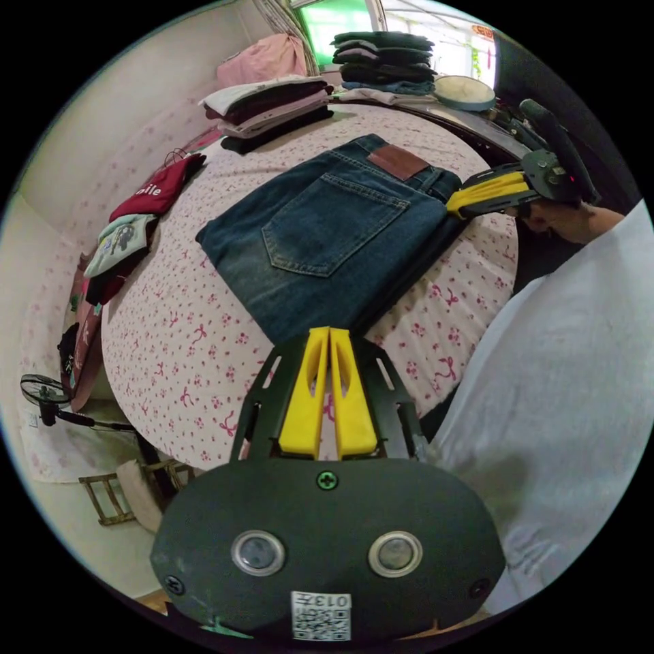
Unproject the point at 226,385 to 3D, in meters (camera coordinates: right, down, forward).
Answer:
(-0.156, 0.081, 0.260)

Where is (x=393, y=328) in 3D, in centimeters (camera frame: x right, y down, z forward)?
(8.2, -0.6, 23.8)

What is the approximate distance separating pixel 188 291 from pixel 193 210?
31.8 centimetres

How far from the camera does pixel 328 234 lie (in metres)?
0.254

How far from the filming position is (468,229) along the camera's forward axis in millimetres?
256

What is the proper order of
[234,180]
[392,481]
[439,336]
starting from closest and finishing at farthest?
1. [392,481]
2. [439,336]
3. [234,180]

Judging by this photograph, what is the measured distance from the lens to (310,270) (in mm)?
246

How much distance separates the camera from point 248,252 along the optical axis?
273 mm

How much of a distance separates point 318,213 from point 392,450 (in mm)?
314

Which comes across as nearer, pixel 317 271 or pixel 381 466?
pixel 381 466

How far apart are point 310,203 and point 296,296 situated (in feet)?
0.562

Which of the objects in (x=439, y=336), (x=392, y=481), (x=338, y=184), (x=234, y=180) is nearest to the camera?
(x=392, y=481)

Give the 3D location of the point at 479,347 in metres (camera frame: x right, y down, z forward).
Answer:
(0.195, 0.020, 0.204)

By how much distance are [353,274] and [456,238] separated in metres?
0.200

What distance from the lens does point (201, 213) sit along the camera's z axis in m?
0.398

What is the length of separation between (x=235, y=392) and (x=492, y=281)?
0.429m

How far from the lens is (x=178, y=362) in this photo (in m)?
0.288

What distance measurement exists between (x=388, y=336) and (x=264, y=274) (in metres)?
0.192

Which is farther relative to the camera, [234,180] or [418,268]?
[234,180]

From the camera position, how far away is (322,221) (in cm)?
26.4

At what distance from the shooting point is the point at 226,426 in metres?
0.244

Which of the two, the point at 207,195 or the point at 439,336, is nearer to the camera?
the point at 439,336

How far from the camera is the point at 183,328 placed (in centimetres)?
30.3
